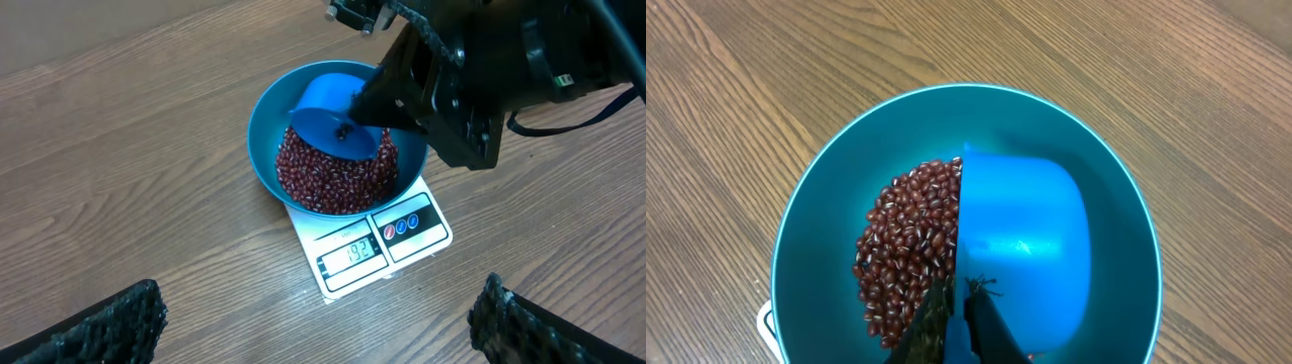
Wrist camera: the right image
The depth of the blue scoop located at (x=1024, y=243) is 0.106m.
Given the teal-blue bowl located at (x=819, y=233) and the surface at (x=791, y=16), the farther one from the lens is the surface at (x=791, y=16).
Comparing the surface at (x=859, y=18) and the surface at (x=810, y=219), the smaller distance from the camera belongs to the surface at (x=810, y=219).
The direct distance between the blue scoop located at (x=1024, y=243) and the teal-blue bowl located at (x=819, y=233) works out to 0.109m.
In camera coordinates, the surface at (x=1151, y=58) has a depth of 0.297m.
